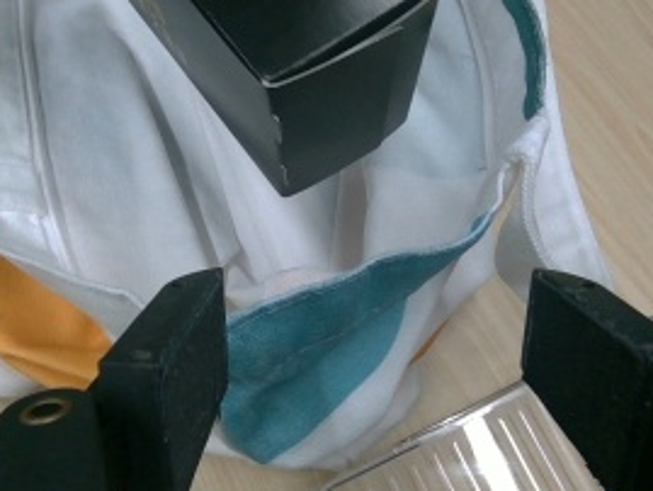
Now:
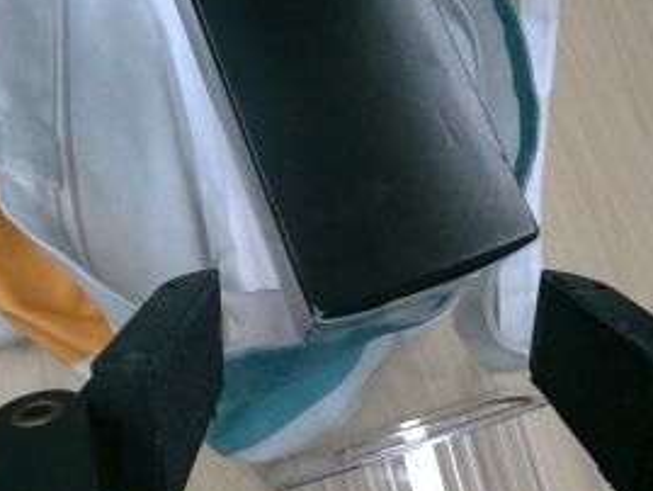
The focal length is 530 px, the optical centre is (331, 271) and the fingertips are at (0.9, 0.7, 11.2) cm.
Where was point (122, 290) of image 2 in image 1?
[124, 303]
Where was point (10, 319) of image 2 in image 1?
[13, 363]
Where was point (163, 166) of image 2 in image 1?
[152, 176]
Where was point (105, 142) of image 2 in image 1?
[88, 166]
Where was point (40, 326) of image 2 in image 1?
[44, 364]
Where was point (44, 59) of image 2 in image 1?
[15, 97]
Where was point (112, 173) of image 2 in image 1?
[100, 194]
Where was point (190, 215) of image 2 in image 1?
[187, 218]
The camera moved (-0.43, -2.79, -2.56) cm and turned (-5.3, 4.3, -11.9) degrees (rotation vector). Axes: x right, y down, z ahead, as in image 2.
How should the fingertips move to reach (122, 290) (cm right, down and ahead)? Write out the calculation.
In image 1: (124, 303)
Lens distortion: small
Corrected for the turn = (124, 303) rotated by (5.3, -4.3, 11.9) degrees = (79, 205)
Parallax in y = 205 - 290 = -85 px
Pixels from centre = 205 - 271 = -66 px
Depth = (focal length × move down - pixels from centre × move ahead) / parallax = (530 × (-2.79) - (-66) × (-2.56)) / (-85) = (-1478.7 - 168.96) / (-85) = -1647.66 / (-85) = 19.4 cm
Right of the camera = (x - centre x) × depth / focal length = (122 - 331) × 19.4 / 530 = -7.7 cm
Down from the camera = (y - centre y) × depth / focal length = (290 - 271) × 19.4 / 530 = 0.7 cm
From the fingertips = (right, down, depth) - fingertips = (-7.7, 0.7, 19.4) - (0.9, 0.7, 11.2) = (-8.6, 0.0, 8.2) cm
If I closed now, would that point be between the fingertips? no
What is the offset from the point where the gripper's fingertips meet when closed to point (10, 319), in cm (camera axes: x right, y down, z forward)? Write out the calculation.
In image 1: (13, 363)
Lens distortion: small
Corrected for the turn = (13, 363) rotated by (5.3, -4.3, 11.9) degrees = (-49, 242)
Parallax in y = 242 - 319 = -77 px
Pixels from centre = 242 - 271 = -29 px
Depth = (focal length × move down - pixels from centre × move ahead) / parallax = (530 × (-2.79) - (-29) × (-2.56)) / (-77) = (-1478.7 - 74.24) / (-77) = -1552.94 / (-77) = 20.2 cm
Right of the camera = (x - centre x) × depth / focal length = (10 - 331) × 20.2 / 530 = -12.2 cm
Down from the camera = (y - centre y) × depth / focal length = (319 - 271) × 20.2 / 530 = 1.8 cm
From the fingertips = (right, down, depth) - fingertips = (-12.2, 1.8, 20.2) - (0.9, 0.7, 11.2) = (-13.1, 1.1, 9.0) cm
If I closed now, would that point be between the fingertips? no
